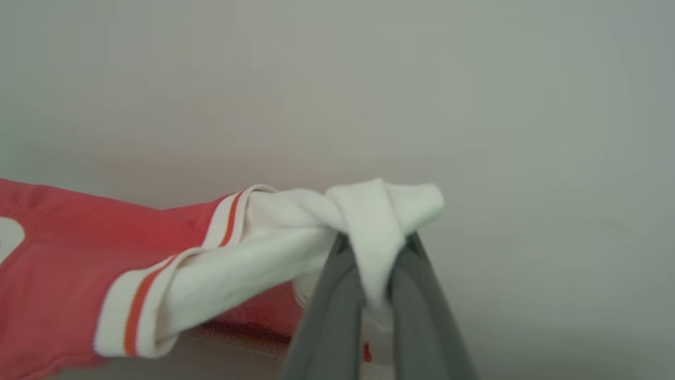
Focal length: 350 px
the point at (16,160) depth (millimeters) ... 407
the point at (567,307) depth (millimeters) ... 360
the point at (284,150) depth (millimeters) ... 318
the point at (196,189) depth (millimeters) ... 370
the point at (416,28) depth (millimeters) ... 233
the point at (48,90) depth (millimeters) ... 336
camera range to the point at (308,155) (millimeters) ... 315
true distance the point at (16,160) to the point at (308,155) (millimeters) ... 346
